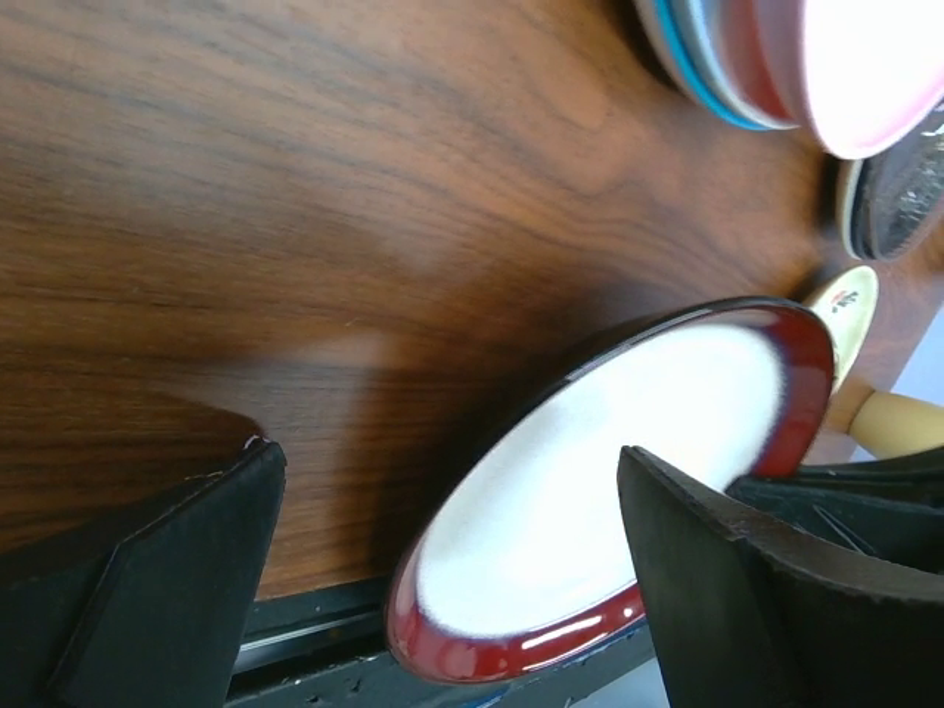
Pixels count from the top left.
tool tip to the maroon-rimmed plate at (516, 581) along axis	0.5 inches
the pink plate at (853, 40) sideways distance from gripper	4.2 inches to the right
gripper advance needed to reach the pink plate at (853, 40)	3.2 inches
the maroon-rimmed plate at (516, 581) horizontal side vs hand	Right
